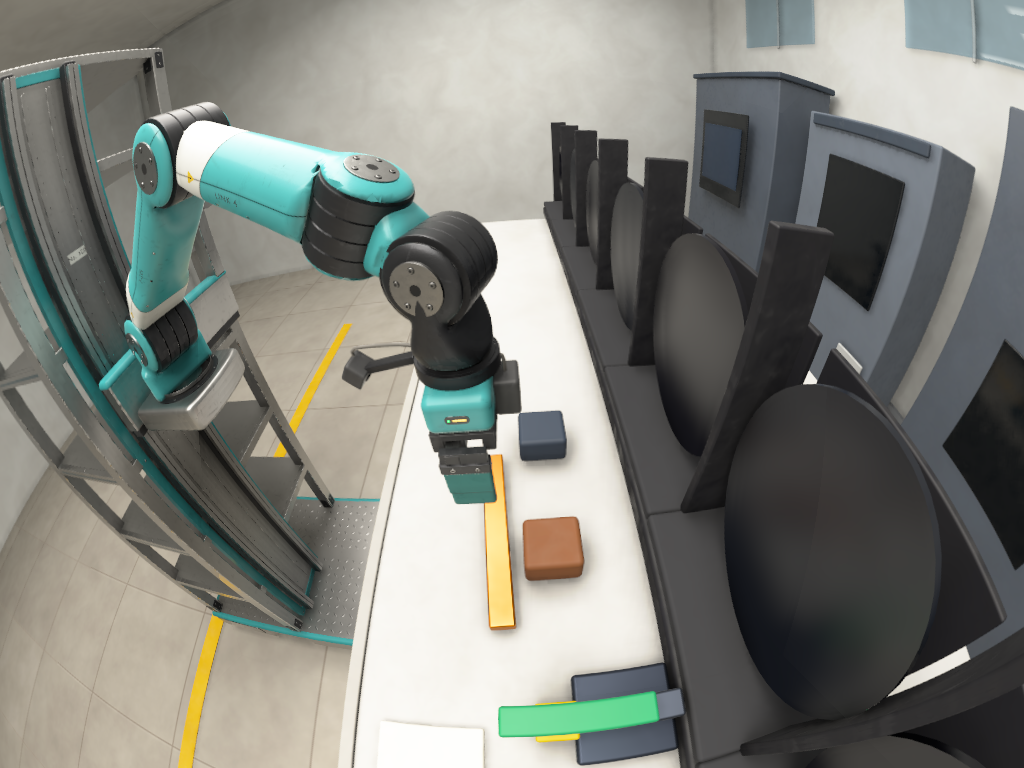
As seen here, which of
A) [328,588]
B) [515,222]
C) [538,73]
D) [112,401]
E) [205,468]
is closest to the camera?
[112,401]

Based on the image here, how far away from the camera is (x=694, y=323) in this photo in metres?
0.511

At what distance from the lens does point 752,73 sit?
1.519 m

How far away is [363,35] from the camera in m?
2.343

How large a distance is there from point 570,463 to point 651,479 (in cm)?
15.7

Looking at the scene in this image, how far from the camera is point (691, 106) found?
2.787 metres

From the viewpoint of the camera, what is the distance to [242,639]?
3.334 ft

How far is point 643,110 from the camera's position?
2.856 m

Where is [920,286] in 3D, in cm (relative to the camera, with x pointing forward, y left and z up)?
(98.2, -165.9, 39.6)

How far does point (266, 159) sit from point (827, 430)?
1.559ft

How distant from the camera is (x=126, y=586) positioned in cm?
107.7

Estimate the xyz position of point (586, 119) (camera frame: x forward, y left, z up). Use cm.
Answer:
(294.0, -65.2, 231.6)

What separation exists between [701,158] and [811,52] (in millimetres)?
1186

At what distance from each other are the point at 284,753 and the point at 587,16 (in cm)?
471.9

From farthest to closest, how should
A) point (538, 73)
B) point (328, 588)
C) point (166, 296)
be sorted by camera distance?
point (538, 73) > point (328, 588) > point (166, 296)

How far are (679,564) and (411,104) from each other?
371.9 centimetres

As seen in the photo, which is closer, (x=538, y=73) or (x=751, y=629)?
(x=751, y=629)

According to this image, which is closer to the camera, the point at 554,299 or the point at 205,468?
the point at 205,468

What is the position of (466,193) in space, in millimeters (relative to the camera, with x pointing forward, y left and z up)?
(3378, 418, 1748)

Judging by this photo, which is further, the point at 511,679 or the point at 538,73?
the point at 538,73

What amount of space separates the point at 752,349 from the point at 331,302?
3.249 meters

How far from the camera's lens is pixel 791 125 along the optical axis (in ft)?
4.909

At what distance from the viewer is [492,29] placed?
2406 mm
